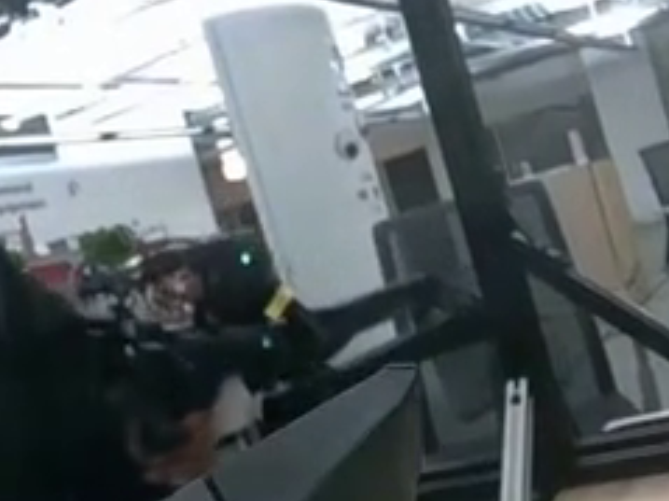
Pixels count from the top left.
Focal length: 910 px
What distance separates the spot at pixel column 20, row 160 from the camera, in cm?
474.5 cm
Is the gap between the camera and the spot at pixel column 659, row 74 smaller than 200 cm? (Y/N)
N
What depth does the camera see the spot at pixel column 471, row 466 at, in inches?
35.6 in
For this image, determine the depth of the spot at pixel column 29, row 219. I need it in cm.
472.5 cm
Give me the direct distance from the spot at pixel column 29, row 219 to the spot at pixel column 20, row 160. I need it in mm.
281 mm
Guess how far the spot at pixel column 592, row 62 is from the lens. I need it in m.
4.536 m
